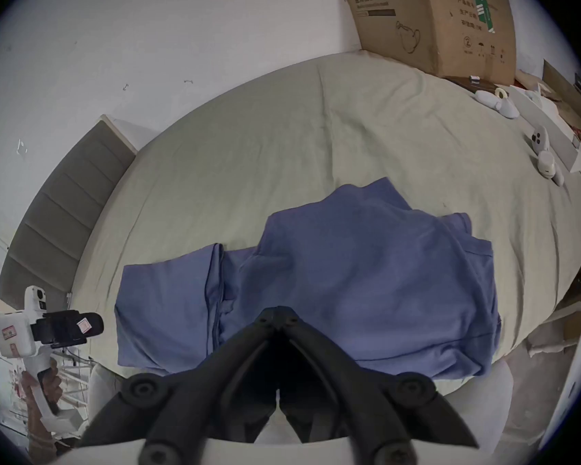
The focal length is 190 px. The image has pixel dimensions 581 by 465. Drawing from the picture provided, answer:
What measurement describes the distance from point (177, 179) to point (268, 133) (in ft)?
0.799

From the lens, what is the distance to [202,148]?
454 millimetres

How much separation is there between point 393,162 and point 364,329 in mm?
212

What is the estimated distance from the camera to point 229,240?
25.2cm

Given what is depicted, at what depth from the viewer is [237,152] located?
0.370 meters

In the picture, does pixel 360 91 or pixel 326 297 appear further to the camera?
pixel 360 91

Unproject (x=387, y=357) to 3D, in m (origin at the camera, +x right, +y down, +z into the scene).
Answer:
(0.082, 0.102, 0.126)

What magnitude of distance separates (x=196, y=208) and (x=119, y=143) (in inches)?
44.39

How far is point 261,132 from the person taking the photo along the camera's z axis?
382mm

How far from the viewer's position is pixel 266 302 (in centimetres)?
17.6

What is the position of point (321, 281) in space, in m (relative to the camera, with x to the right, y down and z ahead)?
(0.028, 0.043, 0.169)

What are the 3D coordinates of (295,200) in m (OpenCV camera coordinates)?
(0.007, -0.041, 0.251)

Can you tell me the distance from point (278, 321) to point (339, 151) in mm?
262

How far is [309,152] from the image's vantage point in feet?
0.969

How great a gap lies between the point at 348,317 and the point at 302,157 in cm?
23.9

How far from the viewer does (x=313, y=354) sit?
0.064 metres

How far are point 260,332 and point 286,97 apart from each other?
1.868ft

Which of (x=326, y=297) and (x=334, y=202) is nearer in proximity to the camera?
(x=326, y=297)

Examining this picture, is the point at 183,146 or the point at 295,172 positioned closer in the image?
the point at 295,172

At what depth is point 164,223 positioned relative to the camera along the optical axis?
33.2cm

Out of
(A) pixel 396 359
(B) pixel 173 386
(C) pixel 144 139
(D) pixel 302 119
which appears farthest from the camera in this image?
(C) pixel 144 139

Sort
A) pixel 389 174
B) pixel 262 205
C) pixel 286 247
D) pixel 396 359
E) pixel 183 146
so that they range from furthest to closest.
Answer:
1. pixel 183 146
2. pixel 262 205
3. pixel 389 174
4. pixel 286 247
5. pixel 396 359

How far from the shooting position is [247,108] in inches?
20.00
